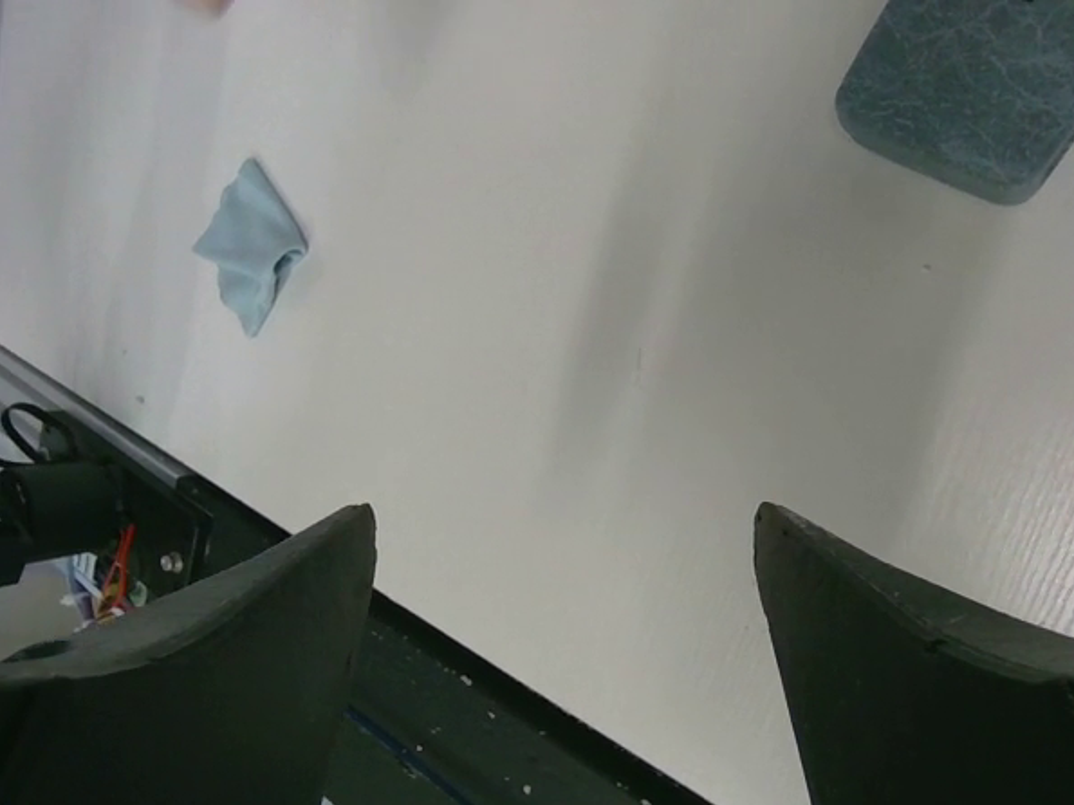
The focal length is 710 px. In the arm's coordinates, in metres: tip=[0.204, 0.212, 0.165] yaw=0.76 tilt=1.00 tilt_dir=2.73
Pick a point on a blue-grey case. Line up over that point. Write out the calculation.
Blue-grey case: at (975, 94)
Spot straight below the gripper: (760, 480)
Error right in the picture ≈ 0.075 m
Error up in the picture ≈ 0.116 m
Picture right, in the arm's axes = (cos(yaw), sin(yaw)) = (cos(0.76), sin(0.76)) = (0.725, 0.689)
Picture up, in the arm's axes = (-sin(yaw), cos(yaw)) = (-0.689, 0.725)
Move = error right × picture right + error up × picture up = 0.075 × (0.725, 0.689) + 0.116 × (-0.689, 0.725) = (-0.026, 0.136) m
New position = tip + move = (0.204, 0.212) + (-0.026, 0.136) = (0.178, 0.348) m
Length of the move = √((-0.026)² + 0.136²) = 0.138 m
Lined up already (within 0.02 m)? 0.138 ≥ 0.02, so no
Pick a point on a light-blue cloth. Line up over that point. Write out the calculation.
Light-blue cloth: at (253, 239)
Spot straight below the gripper: (760, 480)
Error right in the picture ≈ -0.282 m
Error up in the picture ≈ 0.131 m
Picture right, in the arm's axes = (cos(yaw), sin(yaw)) = (cos(0.76), sin(0.76)) = (0.725, 0.689)
Picture up, in the arm's axes = (-sin(yaw), cos(yaw)) = (-0.689, 0.725)
Move = error right × picture right + error up × picture up = -0.282 × (0.725, 0.689) + 0.131 × (-0.689, 0.725) = (-0.295, -0.099) m
New position = tip + move = (0.204, 0.212) + (-0.295, -0.099) = (-0.091, 0.113) m
Length of the move = √((-0.295)² + (-0.099)²) = 0.311 m
Lined up already (within 0.02 m)? 0.311 ≥ 0.02, so no
